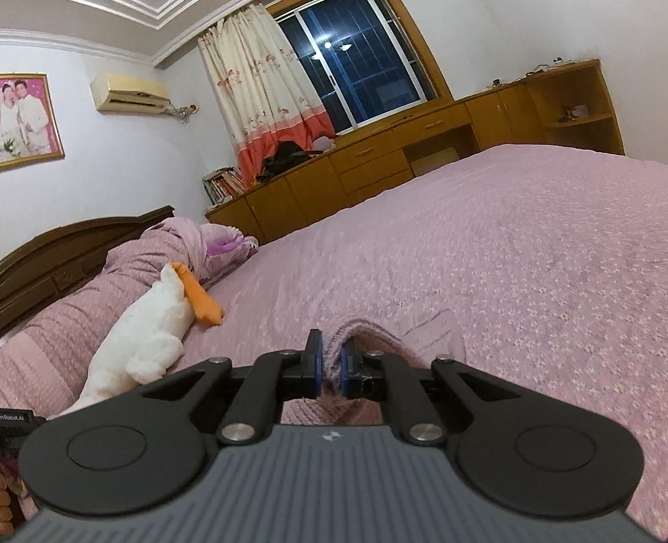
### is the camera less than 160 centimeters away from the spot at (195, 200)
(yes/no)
no

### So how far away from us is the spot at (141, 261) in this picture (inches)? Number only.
44.6

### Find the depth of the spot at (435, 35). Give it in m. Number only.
2.292

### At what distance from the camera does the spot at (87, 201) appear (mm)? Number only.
1463

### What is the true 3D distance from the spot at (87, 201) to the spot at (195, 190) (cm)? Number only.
125.6

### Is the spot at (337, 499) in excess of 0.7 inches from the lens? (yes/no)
yes

